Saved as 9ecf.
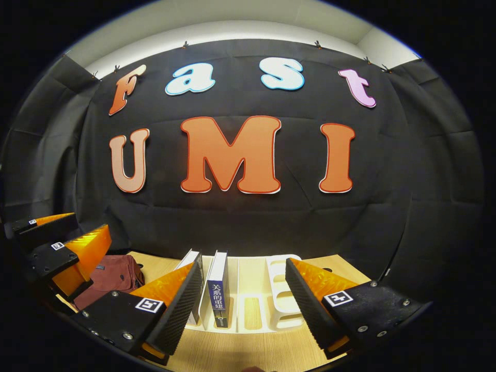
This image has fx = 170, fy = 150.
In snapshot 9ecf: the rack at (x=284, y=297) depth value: 0.293 metres
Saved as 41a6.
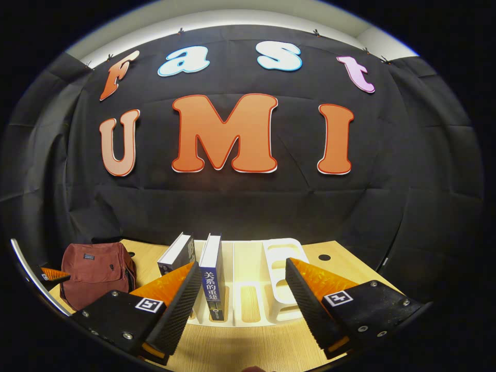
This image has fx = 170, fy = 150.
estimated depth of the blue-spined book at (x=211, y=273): 0.224 metres
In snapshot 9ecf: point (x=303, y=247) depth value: 0.626 metres
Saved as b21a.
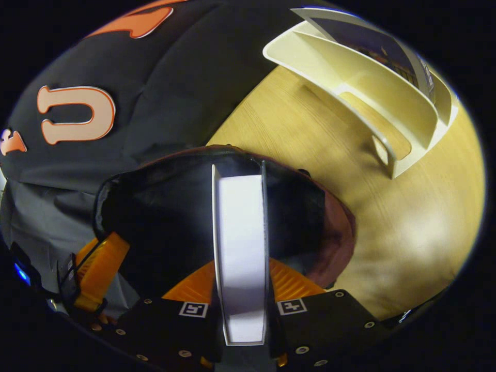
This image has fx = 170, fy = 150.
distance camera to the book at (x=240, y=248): 0.109 metres
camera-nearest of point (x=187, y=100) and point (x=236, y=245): point (x=236, y=245)
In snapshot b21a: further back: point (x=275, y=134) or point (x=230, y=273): point (x=275, y=134)
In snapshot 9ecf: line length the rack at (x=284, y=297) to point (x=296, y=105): 0.667 metres
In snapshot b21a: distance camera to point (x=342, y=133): 0.266 metres
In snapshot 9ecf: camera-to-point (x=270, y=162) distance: 0.543 metres
